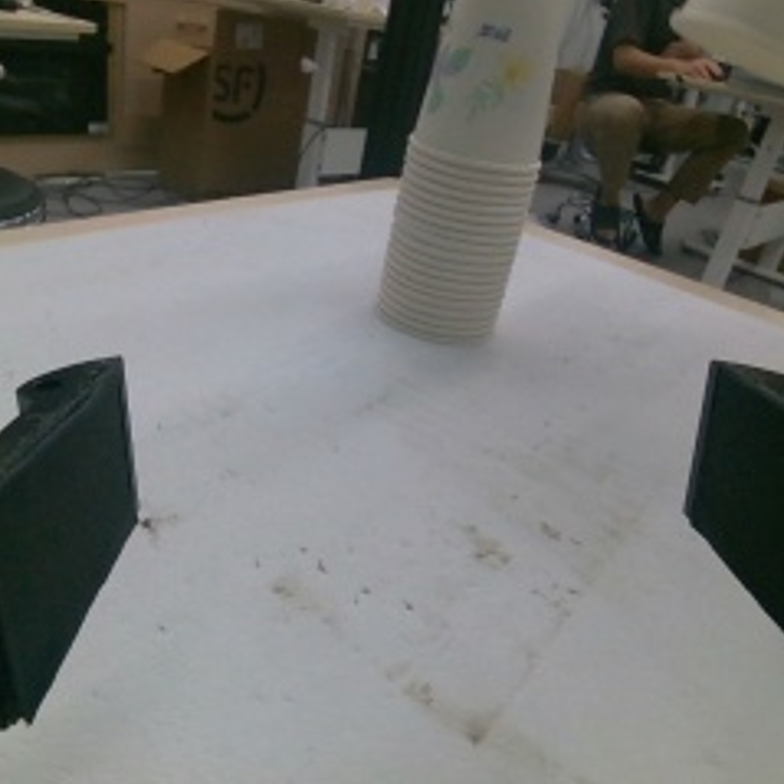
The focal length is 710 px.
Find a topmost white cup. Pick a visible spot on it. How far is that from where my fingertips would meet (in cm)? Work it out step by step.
Where the fingertips would meet: at (408, 437), depth ≈ 11.4 cm
Topmost white cup: at (483, 103), depth ≈ 34.6 cm
Forward = object depth - fingertip depth = 34.6 - 11.4 = 23.2 cm
Right of the fingertips ≈ 5.7 cm
Down from the fingertips ≈ -14.7 cm
Distance = √(forward² + right² + down²) = √(23.2² + 5.7² + (-14.7)²) = 28.1 cm
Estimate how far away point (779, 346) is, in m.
0.511
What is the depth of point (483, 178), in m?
0.359
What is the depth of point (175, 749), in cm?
17.0
